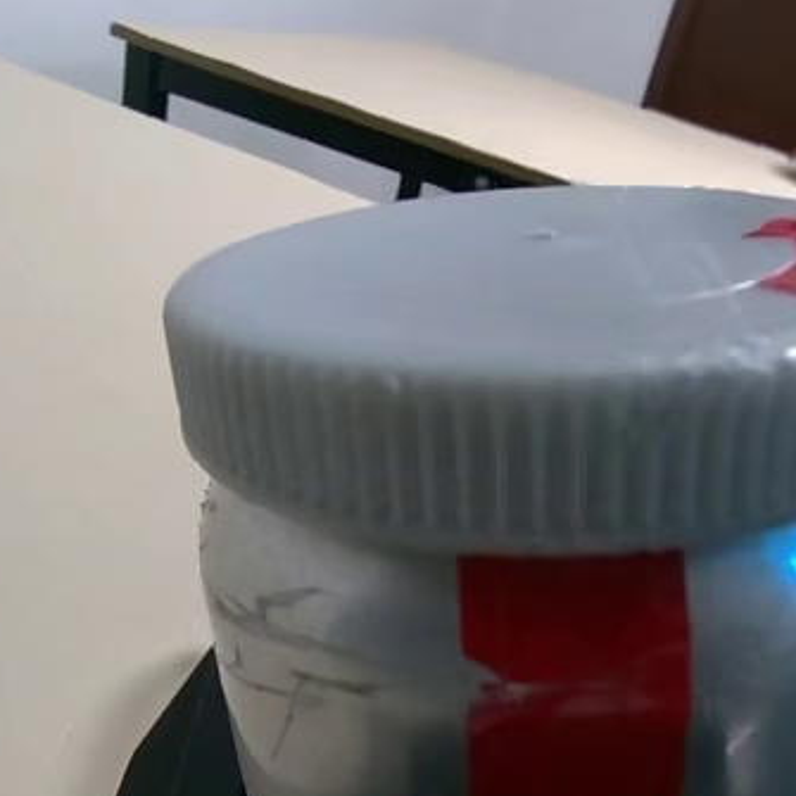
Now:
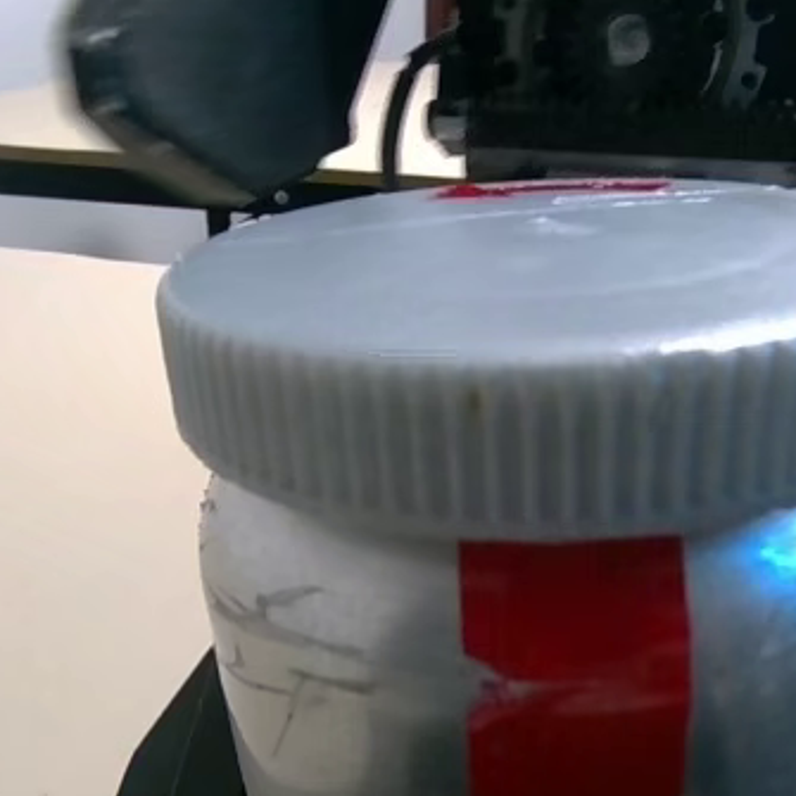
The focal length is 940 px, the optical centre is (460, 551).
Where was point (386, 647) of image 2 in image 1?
moved
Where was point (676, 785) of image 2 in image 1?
on the gripper
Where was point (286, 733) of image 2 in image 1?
on the gripper
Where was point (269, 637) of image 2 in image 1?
on the gripper
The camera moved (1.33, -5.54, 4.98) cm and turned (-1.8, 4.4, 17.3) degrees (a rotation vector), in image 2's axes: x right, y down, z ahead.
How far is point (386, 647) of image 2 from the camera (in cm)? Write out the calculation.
Match in image 1: it moved, so can't triangulate
Depth ≈ 6.5 cm
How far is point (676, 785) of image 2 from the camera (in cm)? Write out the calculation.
Match in image 1: it moves with the camera, so can't triangulate
Depth ≈ 6.6 cm
